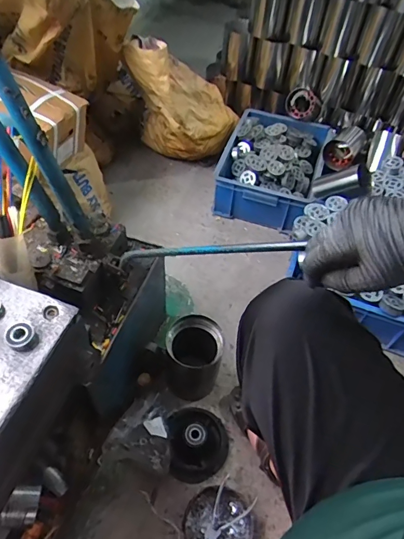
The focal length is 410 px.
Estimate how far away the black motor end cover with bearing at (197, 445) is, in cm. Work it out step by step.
Endpoints: (196, 407), (196, 483)
Real size ≈ 15.5 cm
Apparent size = 483 - 407 = 76 px
Depth = focal length × real size / apparent size = 410 × 15.5 / 76 = 83.6 cm
